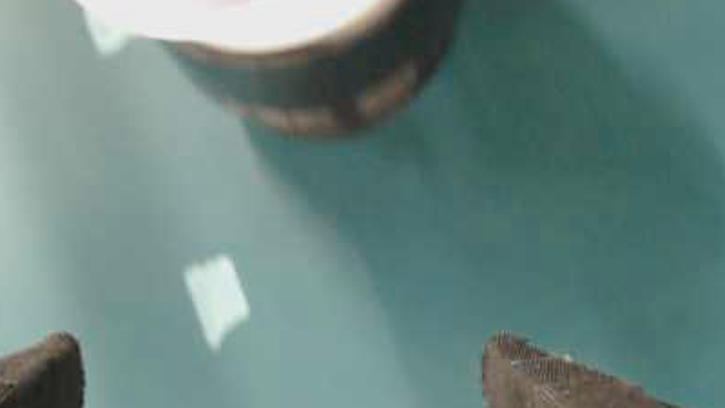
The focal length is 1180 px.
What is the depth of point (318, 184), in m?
0.283
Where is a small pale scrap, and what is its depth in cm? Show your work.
Location: (212, 281)
Endpoints: (206, 261), (229, 330)
Size in the image = sqrt((229 - 206)^2 + (330 - 261)^2) = 73 px
Actual size: about 1.7 cm
Depth = focal length * actual size / size in the image = 1180 * 1.7 / 73 = 27.5 cm
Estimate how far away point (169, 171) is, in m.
0.284
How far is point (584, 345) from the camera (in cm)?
27.2
